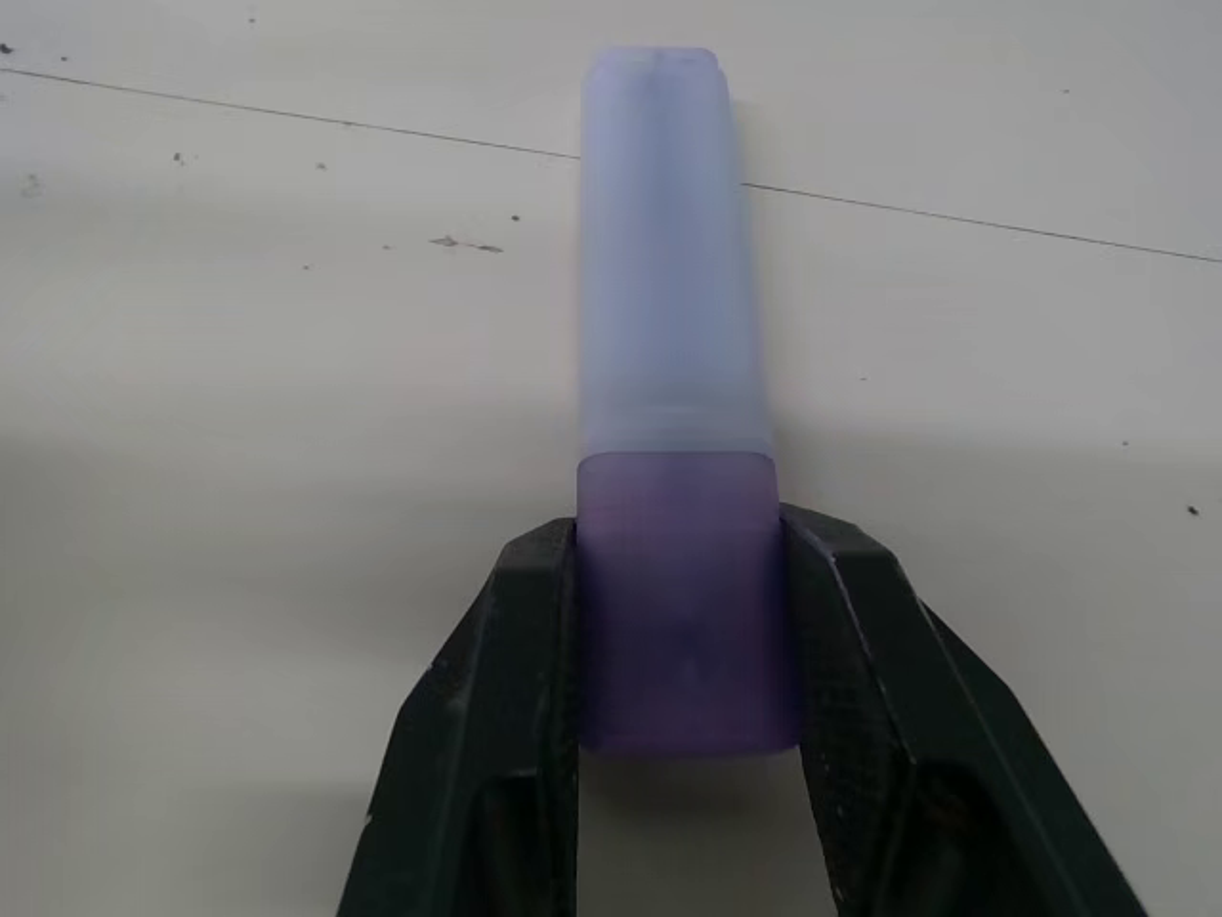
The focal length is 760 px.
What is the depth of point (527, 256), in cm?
12.7
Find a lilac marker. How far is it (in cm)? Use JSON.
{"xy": [684, 660], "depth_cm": 8.3}
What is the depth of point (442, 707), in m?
0.065
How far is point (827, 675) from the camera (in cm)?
7.3
